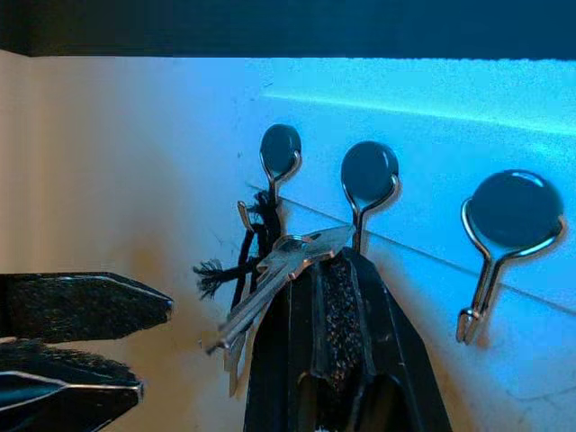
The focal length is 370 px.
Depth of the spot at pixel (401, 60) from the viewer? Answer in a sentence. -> The spot at pixel (401, 60) lies at roughly 10.8 centimeters from the camera.
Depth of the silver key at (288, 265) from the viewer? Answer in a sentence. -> The silver key at (288, 265) lies at roughly 8.8 centimeters from the camera.
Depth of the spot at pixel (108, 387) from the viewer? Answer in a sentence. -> The spot at pixel (108, 387) lies at roughly 10.3 centimeters from the camera.
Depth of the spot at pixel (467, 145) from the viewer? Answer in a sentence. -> The spot at pixel (467, 145) lies at roughly 9.8 centimeters from the camera.
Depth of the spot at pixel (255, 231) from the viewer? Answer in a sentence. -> The spot at pixel (255, 231) lies at roughly 15.8 centimeters from the camera.
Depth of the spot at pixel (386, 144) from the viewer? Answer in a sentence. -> The spot at pixel (386, 144) lies at roughly 11.4 centimeters from the camera.
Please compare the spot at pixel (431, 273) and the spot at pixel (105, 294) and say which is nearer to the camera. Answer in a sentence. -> Weighing the spot at pixel (431, 273) against the spot at pixel (105, 294) for camera distance, the nearer is the spot at pixel (431, 273).
